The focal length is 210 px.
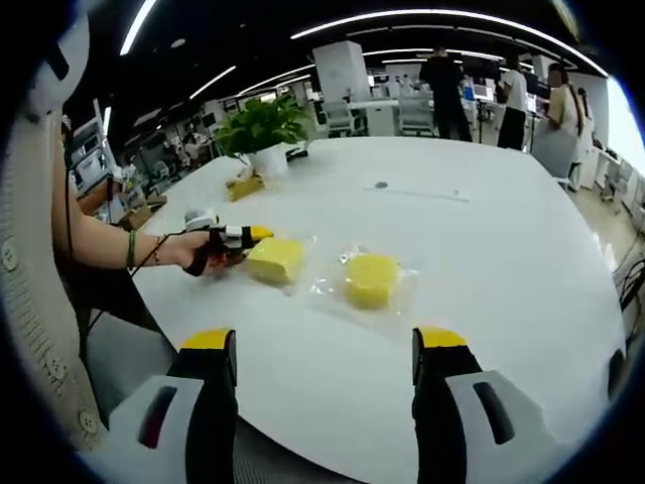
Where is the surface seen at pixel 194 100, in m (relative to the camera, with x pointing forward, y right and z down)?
(4.234, -3.698, -3.910)

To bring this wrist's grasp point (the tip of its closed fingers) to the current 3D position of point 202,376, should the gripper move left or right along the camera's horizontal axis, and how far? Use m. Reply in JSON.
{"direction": "left", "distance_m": 0.059}

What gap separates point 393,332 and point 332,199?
1.308 feet

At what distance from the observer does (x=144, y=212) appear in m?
0.89

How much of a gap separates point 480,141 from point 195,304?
3947 mm

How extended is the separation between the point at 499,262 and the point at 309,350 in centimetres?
35.0

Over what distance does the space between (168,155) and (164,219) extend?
5.48m

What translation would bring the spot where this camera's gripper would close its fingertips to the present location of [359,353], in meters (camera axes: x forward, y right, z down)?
(0.116, 0.034, 0.094)

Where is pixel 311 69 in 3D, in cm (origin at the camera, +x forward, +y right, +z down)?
(429.8, -33.0, -445.8)

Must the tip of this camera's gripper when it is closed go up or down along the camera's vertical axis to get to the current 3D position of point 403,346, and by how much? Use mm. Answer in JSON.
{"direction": "down", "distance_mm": 84}

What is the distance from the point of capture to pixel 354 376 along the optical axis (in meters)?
0.22

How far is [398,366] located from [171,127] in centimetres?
668.5

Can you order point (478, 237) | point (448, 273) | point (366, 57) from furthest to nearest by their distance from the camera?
point (366, 57), point (478, 237), point (448, 273)

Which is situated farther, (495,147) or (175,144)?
(175,144)

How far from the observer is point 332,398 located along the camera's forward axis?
20.1cm

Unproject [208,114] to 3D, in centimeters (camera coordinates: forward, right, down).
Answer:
(450.7, -321.6, -342.3)

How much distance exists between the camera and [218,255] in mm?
386

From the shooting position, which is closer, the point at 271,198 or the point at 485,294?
the point at 485,294

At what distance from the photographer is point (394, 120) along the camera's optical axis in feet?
8.88

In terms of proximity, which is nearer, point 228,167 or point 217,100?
point 228,167

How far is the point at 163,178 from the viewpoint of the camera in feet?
14.80

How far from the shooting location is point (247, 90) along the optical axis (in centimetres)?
474.4

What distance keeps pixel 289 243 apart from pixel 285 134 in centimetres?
48.2

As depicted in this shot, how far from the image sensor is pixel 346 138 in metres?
1.11

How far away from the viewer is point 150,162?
409.6cm

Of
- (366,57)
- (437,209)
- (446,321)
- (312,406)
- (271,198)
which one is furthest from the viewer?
(366,57)

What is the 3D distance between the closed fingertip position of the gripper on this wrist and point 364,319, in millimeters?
172
